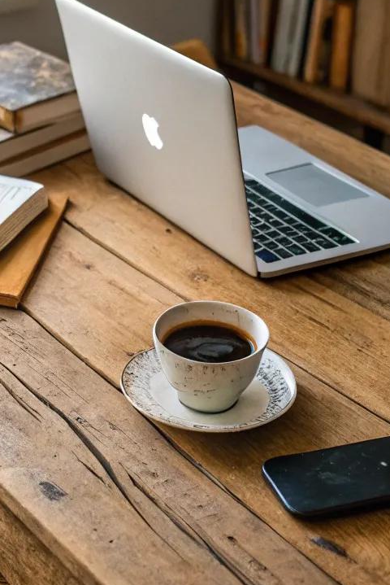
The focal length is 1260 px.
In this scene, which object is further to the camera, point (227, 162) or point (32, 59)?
point (32, 59)

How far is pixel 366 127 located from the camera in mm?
2713

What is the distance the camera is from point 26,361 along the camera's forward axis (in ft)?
4.44

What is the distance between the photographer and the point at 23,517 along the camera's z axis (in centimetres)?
115

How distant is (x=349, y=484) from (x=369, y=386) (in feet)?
0.61

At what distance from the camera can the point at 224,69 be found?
2967 millimetres

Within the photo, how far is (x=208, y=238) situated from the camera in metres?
1.59

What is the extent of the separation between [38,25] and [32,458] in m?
1.60

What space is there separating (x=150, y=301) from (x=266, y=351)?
0.18m

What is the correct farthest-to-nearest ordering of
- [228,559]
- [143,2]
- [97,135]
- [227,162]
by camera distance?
[143,2]
[97,135]
[227,162]
[228,559]

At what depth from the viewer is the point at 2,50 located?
196cm

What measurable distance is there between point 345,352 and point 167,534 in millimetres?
363

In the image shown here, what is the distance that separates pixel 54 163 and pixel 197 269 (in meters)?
0.37

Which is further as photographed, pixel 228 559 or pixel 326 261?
pixel 326 261

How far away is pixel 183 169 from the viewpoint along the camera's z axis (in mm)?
1540

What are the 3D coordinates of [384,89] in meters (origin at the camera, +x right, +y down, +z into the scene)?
(0.39, -0.41, 2.56)

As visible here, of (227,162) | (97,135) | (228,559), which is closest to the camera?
(228,559)

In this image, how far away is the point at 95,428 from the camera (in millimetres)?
1249

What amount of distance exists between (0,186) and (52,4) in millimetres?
1066

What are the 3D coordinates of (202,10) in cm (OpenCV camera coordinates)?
(2, -65, 287)

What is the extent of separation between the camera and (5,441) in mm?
1225

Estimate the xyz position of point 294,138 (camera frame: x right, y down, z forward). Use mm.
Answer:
(151, -233, 1911)
